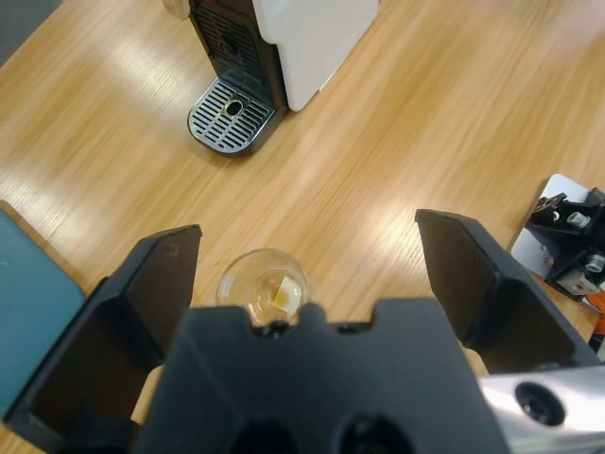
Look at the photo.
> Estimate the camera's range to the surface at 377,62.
34.4 centimeters
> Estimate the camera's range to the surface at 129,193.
32.7 centimeters
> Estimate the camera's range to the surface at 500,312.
7.7 centimeters
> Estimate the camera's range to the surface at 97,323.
6.9 centimeters
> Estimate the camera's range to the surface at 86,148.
34.2 centimeters
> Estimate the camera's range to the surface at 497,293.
7.5 centimeters
